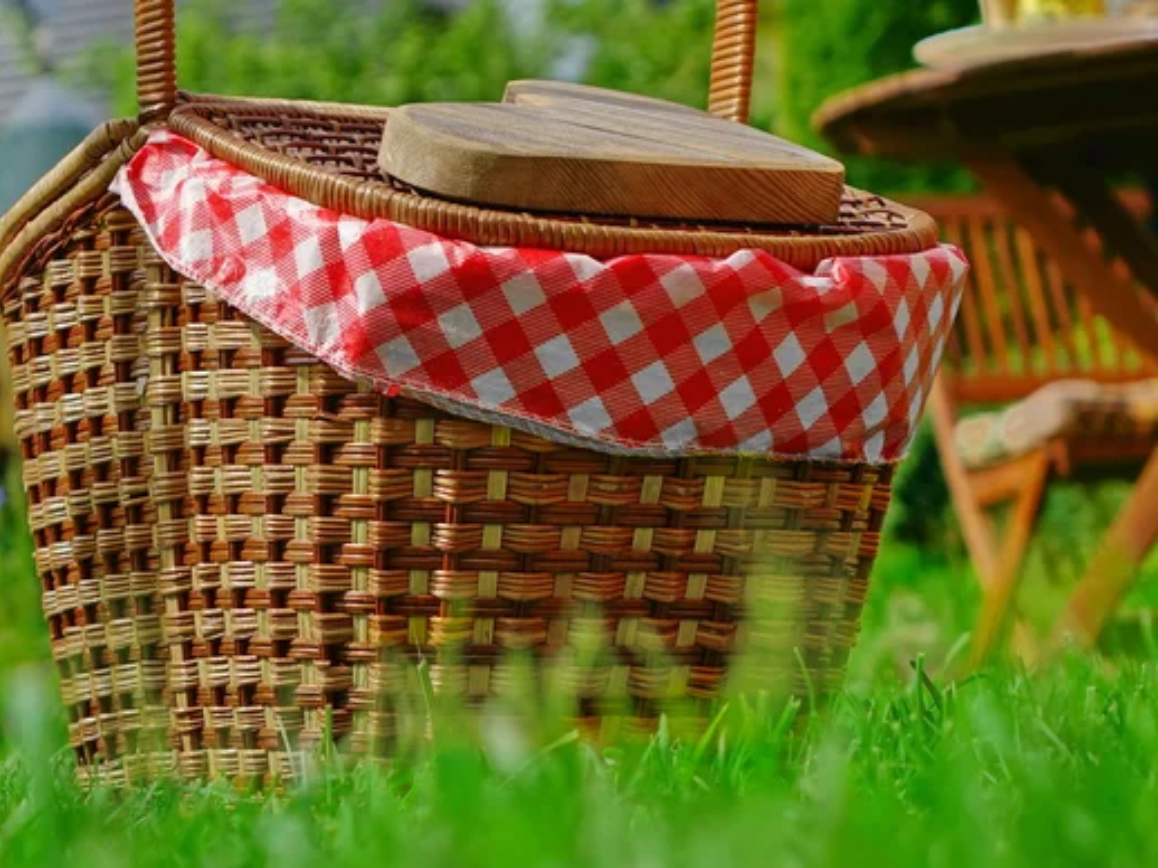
Question: I'd like to know which is nearer the camera: the surface at (376, 743) or the chair leg at (986, 529).
Answer: The surface at (376, 743).

Question: Compute the depth of the surface at (220, 737) in camera coordinates. A rough figure will do.
Answer: 2.4 m.

Question: Say how far the surface at (220, 737) is from the chair leg at (986, 529). A rough figure will do.
Answer: 1.6 m.

Question: Using depth, how far is the surface at (732, 428) from the surface at (162, 714)? A rough figure will do.
Answer: 0.6 m.

